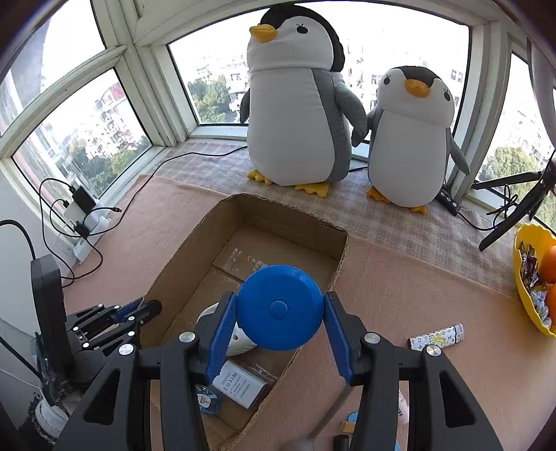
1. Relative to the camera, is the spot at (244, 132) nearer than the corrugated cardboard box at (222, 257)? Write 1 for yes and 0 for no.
0
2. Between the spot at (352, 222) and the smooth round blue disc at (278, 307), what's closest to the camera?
the smooth round blue disc at (278, 307)
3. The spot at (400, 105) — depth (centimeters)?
19 centimeters
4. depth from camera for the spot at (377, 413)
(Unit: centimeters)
4 centimeters
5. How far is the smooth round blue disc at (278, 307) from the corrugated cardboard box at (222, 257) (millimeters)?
194 millimeters
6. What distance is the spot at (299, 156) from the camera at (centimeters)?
30 centimeters
